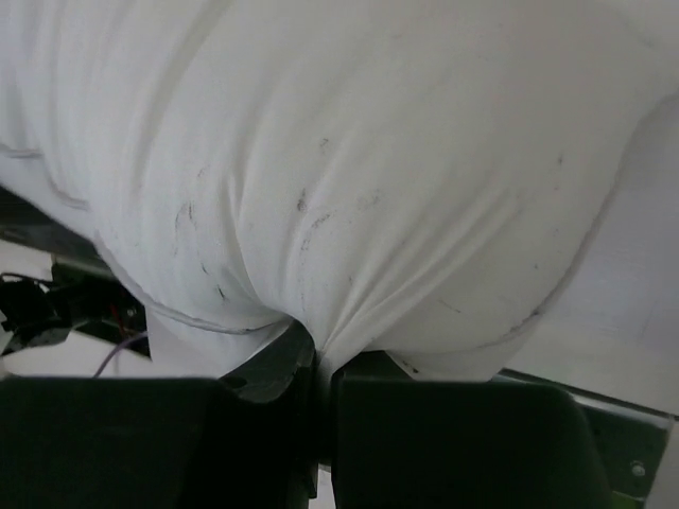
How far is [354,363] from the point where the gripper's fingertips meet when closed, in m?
0.063

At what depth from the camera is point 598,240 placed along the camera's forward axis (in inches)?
13.65

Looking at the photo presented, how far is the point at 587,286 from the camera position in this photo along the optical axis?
35.9cm

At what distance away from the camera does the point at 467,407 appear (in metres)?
0.032

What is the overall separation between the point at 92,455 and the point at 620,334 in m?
0.419

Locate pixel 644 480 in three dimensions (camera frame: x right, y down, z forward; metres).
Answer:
(0.260, 0.200, 0.361)

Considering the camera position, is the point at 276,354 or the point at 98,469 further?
the point at 276,354

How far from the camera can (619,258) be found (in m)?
0.344

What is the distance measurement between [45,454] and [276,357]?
60 mm

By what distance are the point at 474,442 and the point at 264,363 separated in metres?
0.062

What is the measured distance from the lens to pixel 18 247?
0.680m

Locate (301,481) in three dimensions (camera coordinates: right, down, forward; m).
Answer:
(-0.008, 0.040, 0.073)

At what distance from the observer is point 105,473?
29mm

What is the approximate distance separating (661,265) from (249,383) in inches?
14.81

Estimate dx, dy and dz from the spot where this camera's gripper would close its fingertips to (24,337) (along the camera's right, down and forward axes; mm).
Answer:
(-385, 85, 354)

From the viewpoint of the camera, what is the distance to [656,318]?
1.129ft

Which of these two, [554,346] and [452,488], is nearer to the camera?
[452,488]

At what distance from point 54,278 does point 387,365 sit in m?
0.745

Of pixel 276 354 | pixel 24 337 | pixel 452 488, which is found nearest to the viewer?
pixel 452 488

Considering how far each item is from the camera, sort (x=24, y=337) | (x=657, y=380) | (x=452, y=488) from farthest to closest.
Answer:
(x=24, y=337) > (x=657, y=380) > (x=452, y=488)

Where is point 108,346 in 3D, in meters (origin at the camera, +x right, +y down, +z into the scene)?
(-0.370, 0.146, 0.645)

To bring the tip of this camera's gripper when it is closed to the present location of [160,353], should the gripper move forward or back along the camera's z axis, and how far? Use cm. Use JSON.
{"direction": "forward", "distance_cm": 45.2}

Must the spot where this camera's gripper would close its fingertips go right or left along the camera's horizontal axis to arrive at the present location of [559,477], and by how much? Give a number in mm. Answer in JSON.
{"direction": "right", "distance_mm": 21}

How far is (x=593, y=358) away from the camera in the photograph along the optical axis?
14.63 inches

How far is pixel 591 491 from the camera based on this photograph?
2.9 cm

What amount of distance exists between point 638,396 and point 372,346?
1.251ft

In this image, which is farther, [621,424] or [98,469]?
[621,424]
